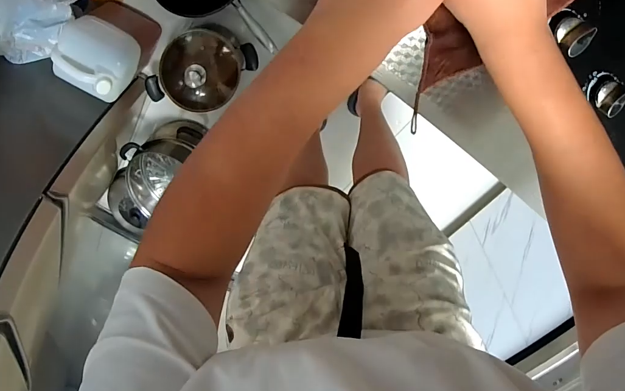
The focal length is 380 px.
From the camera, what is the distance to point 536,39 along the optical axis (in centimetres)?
21.9

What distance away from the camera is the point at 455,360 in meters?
0.240

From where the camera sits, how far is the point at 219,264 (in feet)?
1.009

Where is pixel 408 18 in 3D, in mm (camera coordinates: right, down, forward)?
(60, -120, 227)

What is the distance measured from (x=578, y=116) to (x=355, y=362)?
244mm

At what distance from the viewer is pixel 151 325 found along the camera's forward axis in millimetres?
242

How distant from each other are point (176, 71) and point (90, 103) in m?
0.302

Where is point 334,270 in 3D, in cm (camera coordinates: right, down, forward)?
(3.6, 13.0, 64.4)

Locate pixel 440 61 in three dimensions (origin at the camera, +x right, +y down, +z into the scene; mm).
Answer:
(122, -133, 338)

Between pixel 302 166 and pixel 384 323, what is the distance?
1.801 feet

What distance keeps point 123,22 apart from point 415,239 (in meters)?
1.028

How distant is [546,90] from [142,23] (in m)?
1.128

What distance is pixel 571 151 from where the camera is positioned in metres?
0.230

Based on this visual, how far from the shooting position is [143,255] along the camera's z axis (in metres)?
0.300

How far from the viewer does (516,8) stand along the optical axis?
0.704ft

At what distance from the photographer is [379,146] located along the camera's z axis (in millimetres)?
957

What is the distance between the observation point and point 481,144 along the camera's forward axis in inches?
16.07
